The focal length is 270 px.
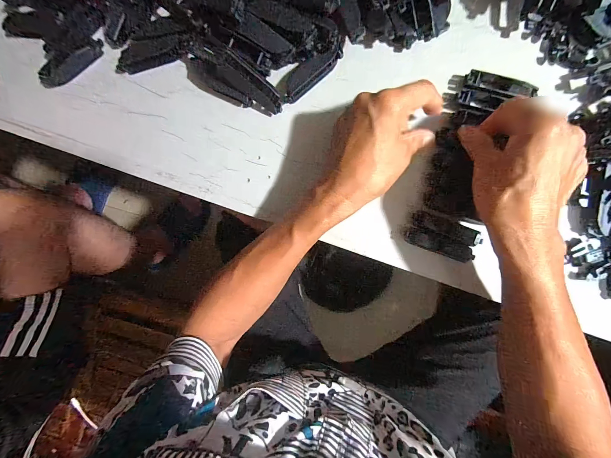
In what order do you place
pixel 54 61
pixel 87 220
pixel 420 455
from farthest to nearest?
pixel 87 220, pixel 54 61, pixel 420 455

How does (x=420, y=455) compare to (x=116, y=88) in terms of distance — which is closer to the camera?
(x=420, y=455)

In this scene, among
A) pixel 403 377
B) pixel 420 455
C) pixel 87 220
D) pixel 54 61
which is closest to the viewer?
pixel 420 455

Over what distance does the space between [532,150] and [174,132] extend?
32.4 centimetres

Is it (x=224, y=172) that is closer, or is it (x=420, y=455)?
(x=420, y=455)

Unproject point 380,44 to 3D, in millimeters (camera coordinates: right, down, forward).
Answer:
(76, -187, 271)

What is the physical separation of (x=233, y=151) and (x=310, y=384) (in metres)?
0.256

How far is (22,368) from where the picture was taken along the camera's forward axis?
48.3 cm

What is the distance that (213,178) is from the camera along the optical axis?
0.975 feet

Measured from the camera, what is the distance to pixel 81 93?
11.41 inches

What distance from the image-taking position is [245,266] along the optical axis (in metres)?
0.254

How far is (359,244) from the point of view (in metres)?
0.289

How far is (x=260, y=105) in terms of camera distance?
0.280 meters

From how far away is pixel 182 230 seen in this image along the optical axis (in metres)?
0.838

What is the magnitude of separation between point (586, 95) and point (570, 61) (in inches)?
1.47

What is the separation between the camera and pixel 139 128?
28.9 cm

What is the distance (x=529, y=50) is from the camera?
0.262 metres

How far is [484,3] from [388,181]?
8.49 inches

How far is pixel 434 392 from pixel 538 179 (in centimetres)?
36.0

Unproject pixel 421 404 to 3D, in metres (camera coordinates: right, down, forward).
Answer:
(0.178, 0.270, 0.411)

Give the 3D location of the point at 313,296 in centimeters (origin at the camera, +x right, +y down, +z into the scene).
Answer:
(2.3, 19.9, 78.9)

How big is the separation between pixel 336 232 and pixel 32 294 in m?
0.501

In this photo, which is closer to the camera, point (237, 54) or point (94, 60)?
point (237, 54)
